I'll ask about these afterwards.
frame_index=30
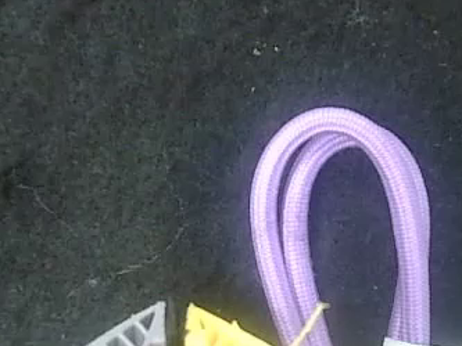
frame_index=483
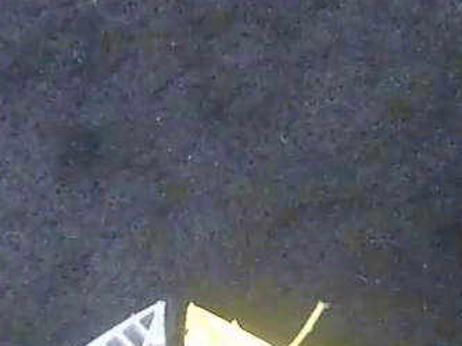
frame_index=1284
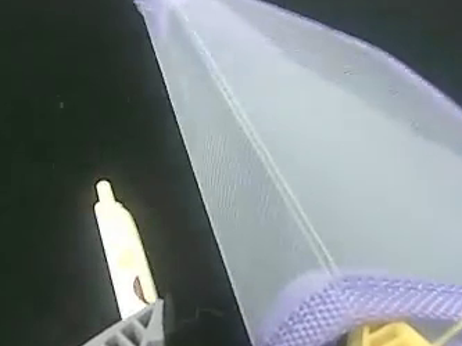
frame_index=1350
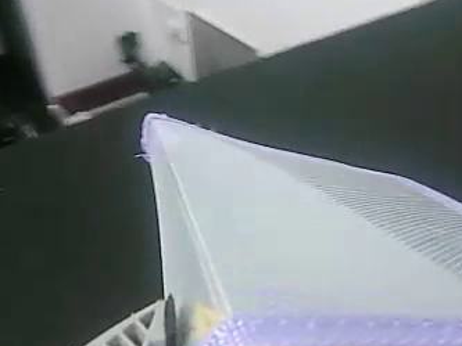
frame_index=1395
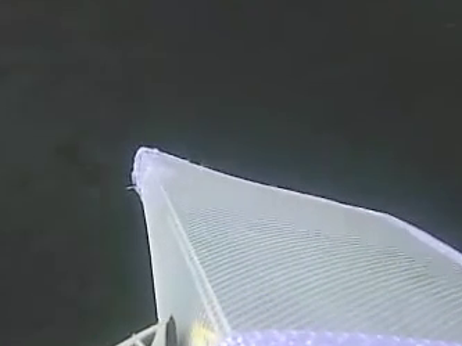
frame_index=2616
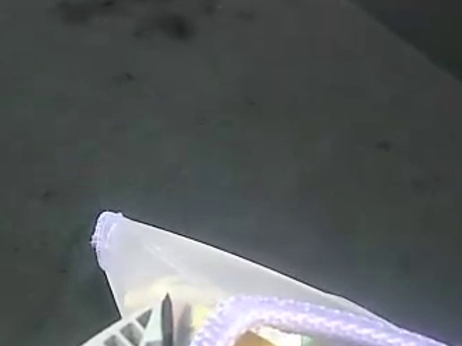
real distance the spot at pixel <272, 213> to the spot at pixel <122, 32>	0.14 meters
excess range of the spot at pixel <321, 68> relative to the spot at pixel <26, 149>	0.06 meters
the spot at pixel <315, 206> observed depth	0.33 meters
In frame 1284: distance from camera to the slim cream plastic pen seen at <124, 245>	0.24 meters
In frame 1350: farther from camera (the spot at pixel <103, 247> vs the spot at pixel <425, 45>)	the spot at pixel <425, 45>
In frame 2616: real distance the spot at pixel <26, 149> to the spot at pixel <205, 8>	0.14 meters
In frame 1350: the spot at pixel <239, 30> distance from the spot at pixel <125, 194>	0.97 meters
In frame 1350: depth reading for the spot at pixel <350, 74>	0.49 meters
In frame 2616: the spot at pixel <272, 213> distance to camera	0.33 meters
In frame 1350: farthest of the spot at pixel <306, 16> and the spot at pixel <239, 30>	the spot at pixel <239, 30>
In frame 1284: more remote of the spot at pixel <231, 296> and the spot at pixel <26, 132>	the spot at pixel <26, 132>
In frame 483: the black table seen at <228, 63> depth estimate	0.16 meters
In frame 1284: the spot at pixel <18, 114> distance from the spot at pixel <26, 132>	0.01 meters
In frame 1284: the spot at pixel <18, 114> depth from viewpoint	0.28 meters
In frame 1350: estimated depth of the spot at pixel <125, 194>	0.39 meters
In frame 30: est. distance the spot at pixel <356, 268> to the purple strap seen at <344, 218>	0.01 meters
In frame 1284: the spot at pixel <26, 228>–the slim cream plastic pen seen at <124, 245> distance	0.04 meters
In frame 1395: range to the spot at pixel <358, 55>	0.36 meters
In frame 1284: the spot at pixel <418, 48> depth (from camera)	0.34 meters
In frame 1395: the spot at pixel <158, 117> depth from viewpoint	0.34 meters
